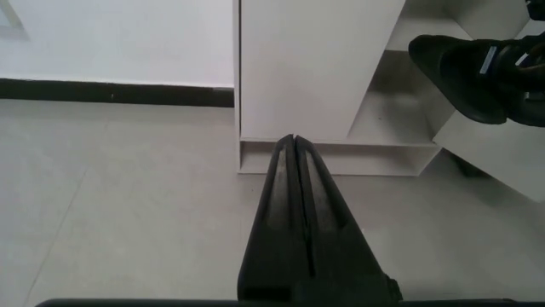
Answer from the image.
Query: How much distance separates the camera from the point at (83, 190)? Report lengths in mm.
Result: about 562 mm
Query: the depth at the point at (23, 136)? Report lengths in mm.
Result: about 629 mm
Query: Depth estimate for the point at (191, 15), please. Report lengths in mm.
Result: about 570 mm
Query: Estimate depth: the point at (457, 208). Report lengths in mm.
Result: about 631 mm
Query: Which of the point at (152, 238) and the point at (512, 85) is at the front, depth-wise?
Result: the point at (512, 85)
Query: Camera-to-point at (321, 138) range? Report lengths in mm.
Result: about 541 mm
